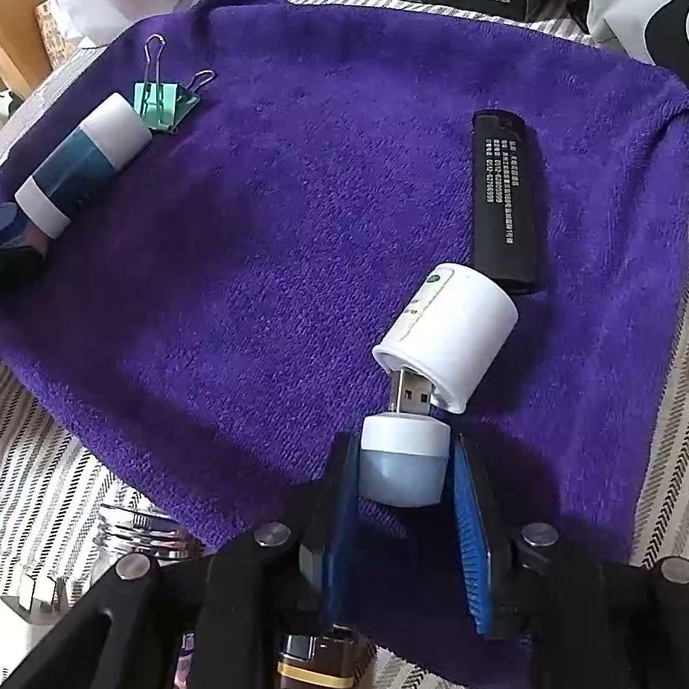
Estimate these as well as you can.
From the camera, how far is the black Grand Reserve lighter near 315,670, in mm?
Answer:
Estimated at 101mm.
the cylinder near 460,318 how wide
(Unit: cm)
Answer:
That'd be about 2.6cm.
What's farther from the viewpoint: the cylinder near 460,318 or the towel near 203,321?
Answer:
The towel, by depth.
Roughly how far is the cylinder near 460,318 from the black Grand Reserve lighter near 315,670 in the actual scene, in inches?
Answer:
roughly 4.2in
